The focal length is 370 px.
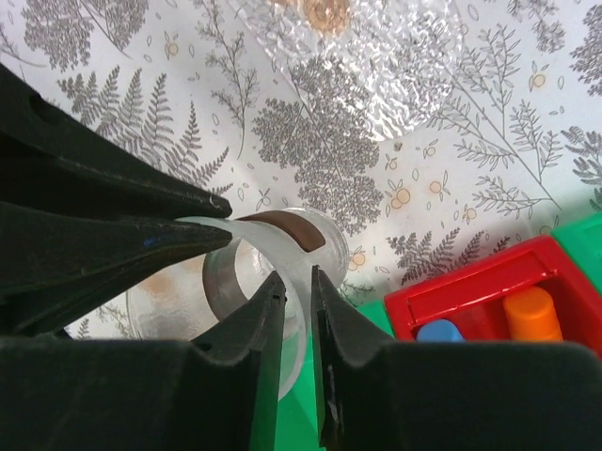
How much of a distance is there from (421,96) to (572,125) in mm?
105

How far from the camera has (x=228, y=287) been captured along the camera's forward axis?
19.8cm

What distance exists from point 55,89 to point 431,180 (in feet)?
0.986

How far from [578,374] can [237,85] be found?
0.277 metres

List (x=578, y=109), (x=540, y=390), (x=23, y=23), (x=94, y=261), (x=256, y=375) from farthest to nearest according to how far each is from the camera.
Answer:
(x=23, y=23) → (x=578, y=109) → (x=94, y=261) → (x=256, y=375) → (x=540, y=390)

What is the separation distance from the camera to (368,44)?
10.05 inches

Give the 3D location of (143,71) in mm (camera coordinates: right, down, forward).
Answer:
(-120, -120, 278)

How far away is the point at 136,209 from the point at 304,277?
0.229 feet

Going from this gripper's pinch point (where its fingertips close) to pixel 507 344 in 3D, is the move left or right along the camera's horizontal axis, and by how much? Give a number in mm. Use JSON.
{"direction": "right", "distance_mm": 21}

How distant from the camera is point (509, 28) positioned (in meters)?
0.243

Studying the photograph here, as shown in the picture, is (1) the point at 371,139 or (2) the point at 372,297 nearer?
(1) the point at 371,139

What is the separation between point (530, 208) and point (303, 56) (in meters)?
0.198

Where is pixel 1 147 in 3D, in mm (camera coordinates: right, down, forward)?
(-68, -18, 83)

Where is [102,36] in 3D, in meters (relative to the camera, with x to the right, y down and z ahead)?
(-0.150, -0.146, 0.275)

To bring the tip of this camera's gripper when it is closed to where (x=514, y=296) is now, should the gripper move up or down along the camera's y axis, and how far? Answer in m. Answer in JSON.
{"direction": "down", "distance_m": 0.025}

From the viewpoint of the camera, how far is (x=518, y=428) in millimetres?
30

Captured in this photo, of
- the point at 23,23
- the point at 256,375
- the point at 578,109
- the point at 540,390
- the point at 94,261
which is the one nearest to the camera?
the point at 540,390

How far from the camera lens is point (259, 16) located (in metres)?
0.259

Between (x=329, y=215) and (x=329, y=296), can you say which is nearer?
(x=329, y=296)

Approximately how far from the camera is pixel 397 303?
10.33 inches

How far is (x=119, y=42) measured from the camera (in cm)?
27.5

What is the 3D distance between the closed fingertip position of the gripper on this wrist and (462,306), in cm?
15.1

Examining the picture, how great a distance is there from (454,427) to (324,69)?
0.267 metres

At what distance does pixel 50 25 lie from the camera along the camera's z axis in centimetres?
27.8

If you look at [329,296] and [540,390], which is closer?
[540,390]

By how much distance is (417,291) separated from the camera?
26.2cm

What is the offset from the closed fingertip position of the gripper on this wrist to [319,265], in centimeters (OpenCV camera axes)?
(1.0, -0.2, 3.0)
